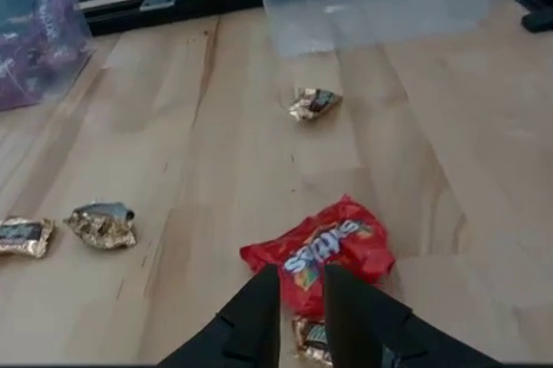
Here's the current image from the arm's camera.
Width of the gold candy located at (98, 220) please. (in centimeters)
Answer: 4.1
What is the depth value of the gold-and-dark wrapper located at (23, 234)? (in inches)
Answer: 10.2
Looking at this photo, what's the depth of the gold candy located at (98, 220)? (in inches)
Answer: 9.8
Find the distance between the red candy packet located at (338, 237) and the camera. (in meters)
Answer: 0.198
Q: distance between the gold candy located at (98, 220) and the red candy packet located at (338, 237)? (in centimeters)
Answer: 15.4
